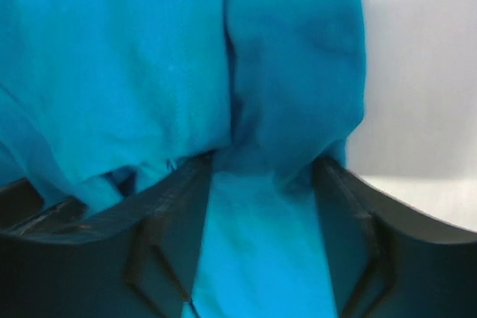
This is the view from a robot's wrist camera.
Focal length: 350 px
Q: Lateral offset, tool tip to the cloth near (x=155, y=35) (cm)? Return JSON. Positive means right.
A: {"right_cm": -3.5}
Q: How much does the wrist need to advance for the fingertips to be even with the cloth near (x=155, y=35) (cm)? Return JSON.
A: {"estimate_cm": 2.0}
